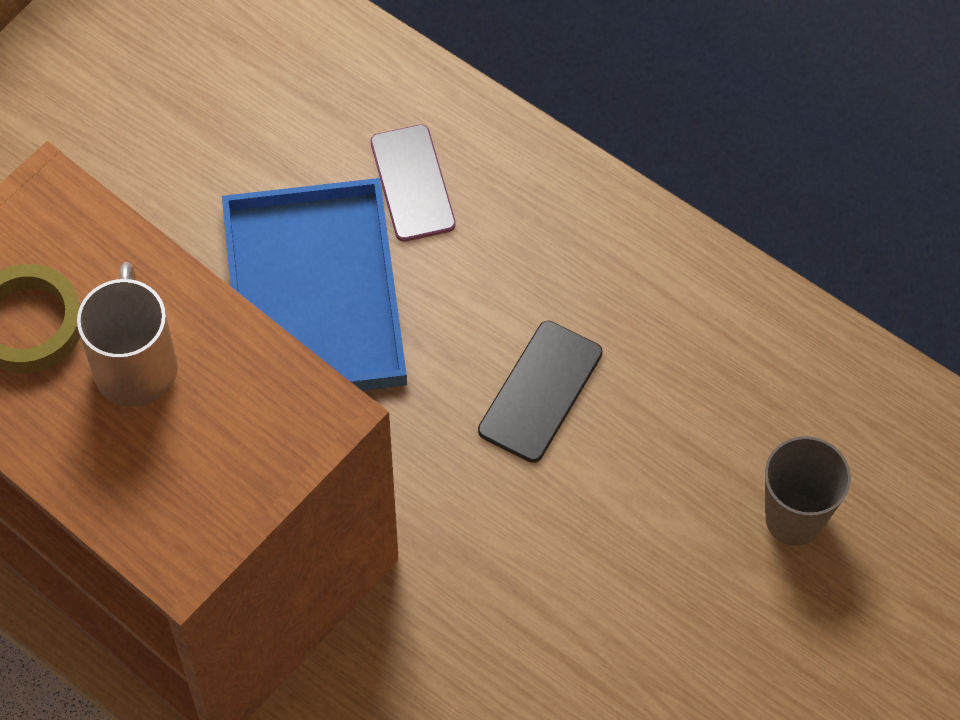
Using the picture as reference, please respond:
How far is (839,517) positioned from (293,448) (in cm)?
67.2

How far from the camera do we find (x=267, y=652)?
94.36 inches

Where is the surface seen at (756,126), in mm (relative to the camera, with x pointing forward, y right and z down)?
(2928, 333, -282)

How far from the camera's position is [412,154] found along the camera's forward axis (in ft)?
9.112

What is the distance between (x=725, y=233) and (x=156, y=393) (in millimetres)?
790

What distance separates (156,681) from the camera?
2485 mm

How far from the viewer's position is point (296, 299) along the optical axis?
2699 millimetres

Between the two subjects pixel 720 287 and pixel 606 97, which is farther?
pixel 606 97

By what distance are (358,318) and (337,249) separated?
0.091 meters

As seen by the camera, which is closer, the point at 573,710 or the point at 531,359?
the point at 573,710

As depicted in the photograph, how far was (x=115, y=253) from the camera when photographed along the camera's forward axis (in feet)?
7.574

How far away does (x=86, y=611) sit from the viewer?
8.262 ft

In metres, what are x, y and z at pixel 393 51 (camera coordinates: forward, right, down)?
(2.850, -0.101, -0.362)

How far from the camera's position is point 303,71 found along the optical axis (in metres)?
2.836

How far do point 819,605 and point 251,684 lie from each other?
0.600 m

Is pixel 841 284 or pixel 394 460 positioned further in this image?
pixel 841 284

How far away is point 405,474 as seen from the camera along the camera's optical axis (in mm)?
2609
